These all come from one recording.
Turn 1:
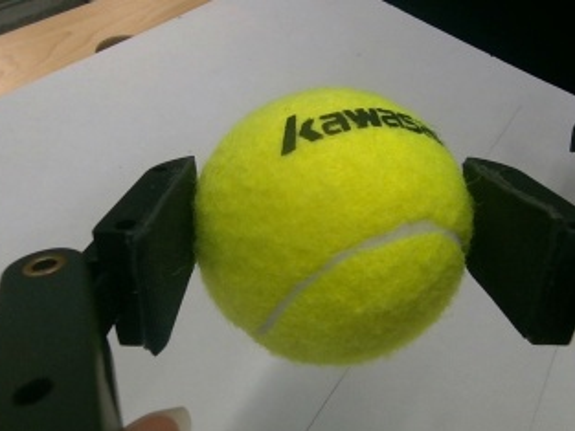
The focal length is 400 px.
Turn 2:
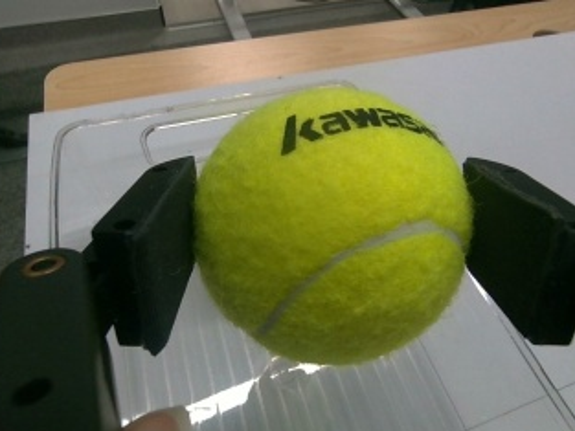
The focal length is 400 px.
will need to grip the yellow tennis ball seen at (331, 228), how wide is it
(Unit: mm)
~56 mm

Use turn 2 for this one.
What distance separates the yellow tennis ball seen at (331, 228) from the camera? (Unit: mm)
~66 mm

